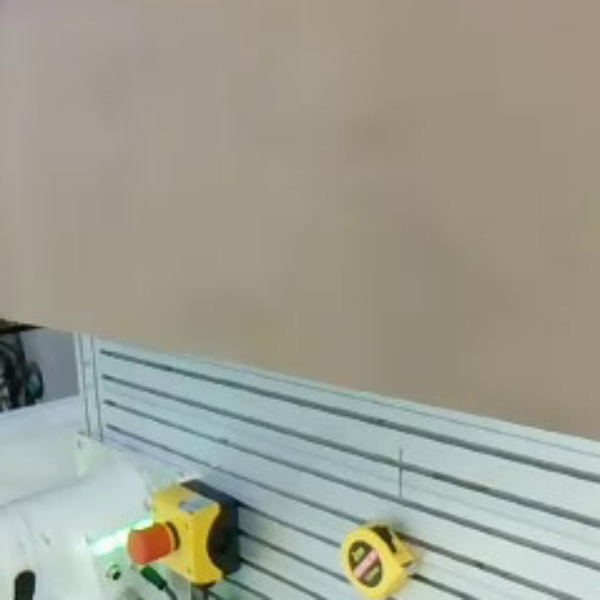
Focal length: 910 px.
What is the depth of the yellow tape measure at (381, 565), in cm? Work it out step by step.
Actual size ≈ 6.0 cm
Edge pixels: (349, 534), (401, 585)
Apparent size = √((401 − 349)² + (585 − 534)²) = 73 px
Distance from the camera = focal length × actual size / apparent size = 910 × 6.0 / 73 = 74.8 cm
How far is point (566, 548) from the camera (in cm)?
58.4
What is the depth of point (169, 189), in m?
0.622
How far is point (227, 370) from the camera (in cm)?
86.0
